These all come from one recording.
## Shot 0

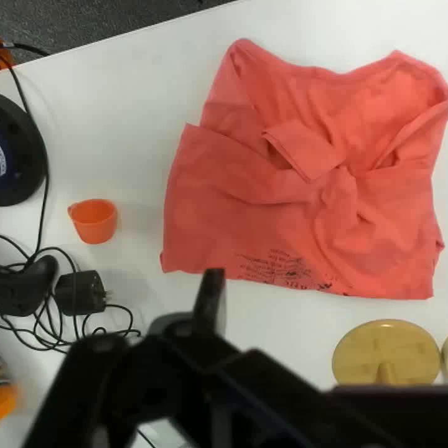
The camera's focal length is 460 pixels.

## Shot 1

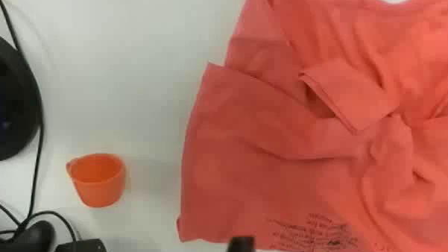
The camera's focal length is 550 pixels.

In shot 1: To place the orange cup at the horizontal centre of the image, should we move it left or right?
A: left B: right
B
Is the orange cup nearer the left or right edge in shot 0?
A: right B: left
B
